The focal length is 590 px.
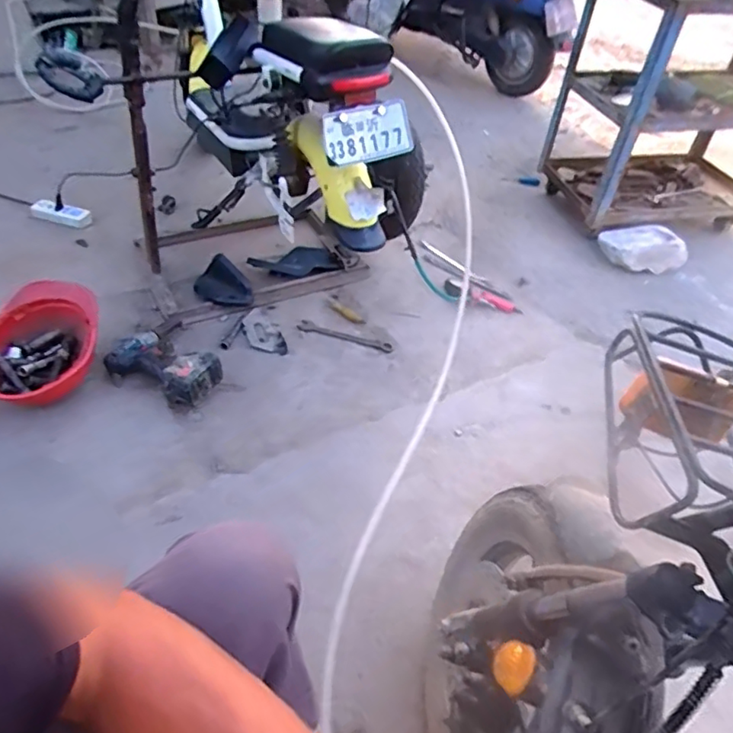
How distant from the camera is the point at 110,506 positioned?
3.529 feet

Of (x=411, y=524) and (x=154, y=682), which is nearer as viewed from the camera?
(x=154, y=682)

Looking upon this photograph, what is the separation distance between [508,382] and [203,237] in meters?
0.948

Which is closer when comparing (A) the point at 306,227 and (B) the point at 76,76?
(B) the point at 76,76

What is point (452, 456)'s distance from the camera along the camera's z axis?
122.1 centimetres

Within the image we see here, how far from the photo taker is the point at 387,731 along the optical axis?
846mm

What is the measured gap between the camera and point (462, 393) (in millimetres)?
1371

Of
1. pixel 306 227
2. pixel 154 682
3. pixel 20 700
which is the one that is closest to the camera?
pixel 20 700

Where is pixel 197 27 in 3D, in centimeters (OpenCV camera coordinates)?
(-54.2, -108.8, 180.7)

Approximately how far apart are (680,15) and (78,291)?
5.492ft

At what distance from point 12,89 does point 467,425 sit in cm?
223.4

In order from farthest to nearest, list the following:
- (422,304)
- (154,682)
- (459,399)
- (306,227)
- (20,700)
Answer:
(306,227), (422,304), (459,399), (154,682), (20,700)

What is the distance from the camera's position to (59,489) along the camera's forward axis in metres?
1.081

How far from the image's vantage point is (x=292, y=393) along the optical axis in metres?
1.314

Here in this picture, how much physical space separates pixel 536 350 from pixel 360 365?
0.544 metres

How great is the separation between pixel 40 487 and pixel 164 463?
0.742ft

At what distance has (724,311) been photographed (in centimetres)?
177.6

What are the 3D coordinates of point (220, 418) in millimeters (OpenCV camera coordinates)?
(-310, 110, 1238)

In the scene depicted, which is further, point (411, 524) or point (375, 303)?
point (375, 303)

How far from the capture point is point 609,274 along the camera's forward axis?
6.115 ft

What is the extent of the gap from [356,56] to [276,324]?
69.2 centimetres

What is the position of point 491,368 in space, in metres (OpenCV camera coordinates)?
(0.317, 0.003, 1.502)

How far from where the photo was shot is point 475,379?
1.411 meters
